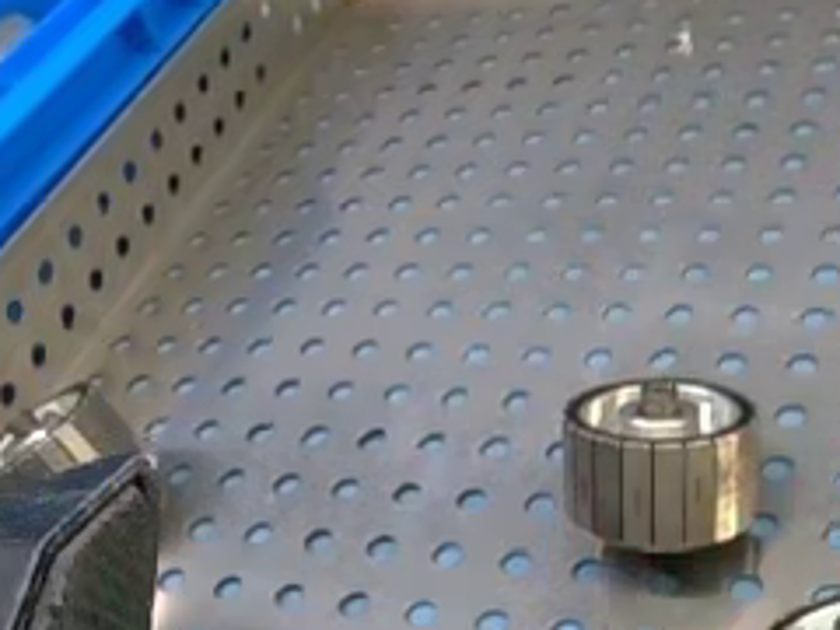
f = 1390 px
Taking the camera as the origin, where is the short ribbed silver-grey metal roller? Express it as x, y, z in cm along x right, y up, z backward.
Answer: [5.4, -1.3, -24.2]
